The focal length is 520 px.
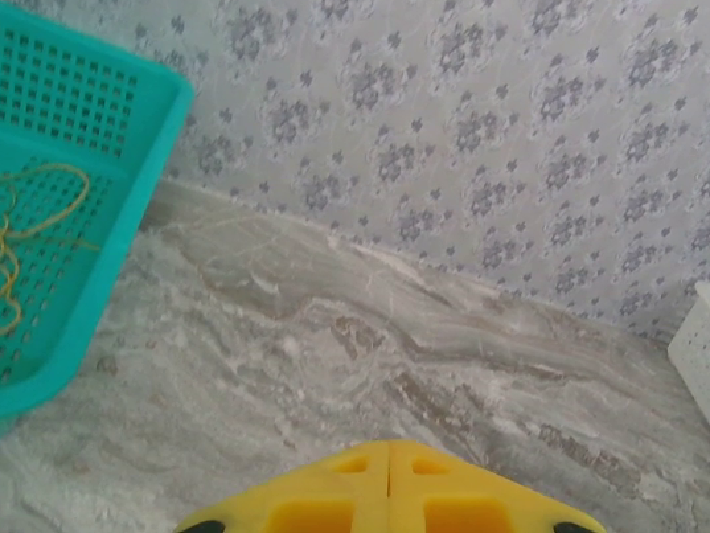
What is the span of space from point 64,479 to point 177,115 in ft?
0.891

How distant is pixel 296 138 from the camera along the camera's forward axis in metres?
0.524

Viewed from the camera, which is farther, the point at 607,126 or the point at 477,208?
the point at 477,208

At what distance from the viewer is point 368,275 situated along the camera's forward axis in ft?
1.817

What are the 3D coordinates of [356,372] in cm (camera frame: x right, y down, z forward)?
(0.1, 9.2, 45.2)

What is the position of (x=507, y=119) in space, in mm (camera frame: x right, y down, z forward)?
(152, -147, 513)

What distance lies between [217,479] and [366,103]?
35.1cm

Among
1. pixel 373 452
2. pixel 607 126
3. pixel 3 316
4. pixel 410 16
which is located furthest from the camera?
pixel 607 126

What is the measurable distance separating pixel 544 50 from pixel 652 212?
255mm

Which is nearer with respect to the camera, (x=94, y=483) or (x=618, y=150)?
(x=94, y=483)

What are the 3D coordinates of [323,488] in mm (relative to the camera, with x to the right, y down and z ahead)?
(-4, 31, 72)

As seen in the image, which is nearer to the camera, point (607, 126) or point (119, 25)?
point (119, 25)

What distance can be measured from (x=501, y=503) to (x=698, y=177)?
2.075 feet

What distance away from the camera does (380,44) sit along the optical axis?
463 millimetres

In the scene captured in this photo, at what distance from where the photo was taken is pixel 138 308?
1.335 ft

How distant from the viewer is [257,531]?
0.204ft

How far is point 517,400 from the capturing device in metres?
0.511

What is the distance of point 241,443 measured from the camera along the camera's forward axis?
1.191 ft

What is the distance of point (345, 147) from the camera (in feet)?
1.744

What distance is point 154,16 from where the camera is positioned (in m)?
0.446

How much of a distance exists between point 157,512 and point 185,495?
0.018 meters

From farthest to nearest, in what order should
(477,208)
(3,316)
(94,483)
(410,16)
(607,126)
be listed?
1. (477,208)
2. (607,126)
3. (410,16)
4. (3,316)
5. (94,483)

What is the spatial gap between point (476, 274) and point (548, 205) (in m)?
0.124
